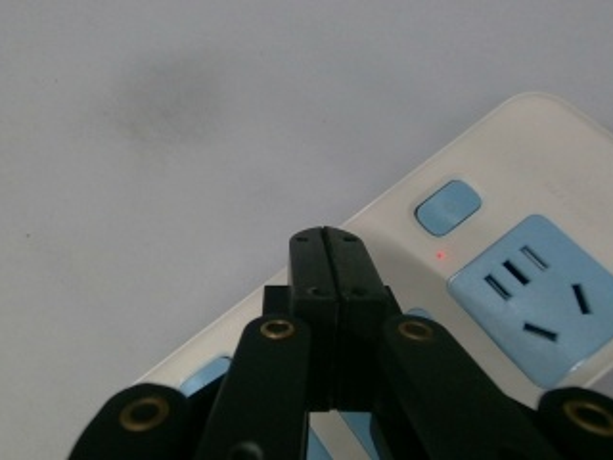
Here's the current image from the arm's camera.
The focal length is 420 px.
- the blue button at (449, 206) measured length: 0.7 inches
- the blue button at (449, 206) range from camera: 4.7 inches
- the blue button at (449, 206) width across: 0.4 inches
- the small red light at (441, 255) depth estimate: 4.5 inches
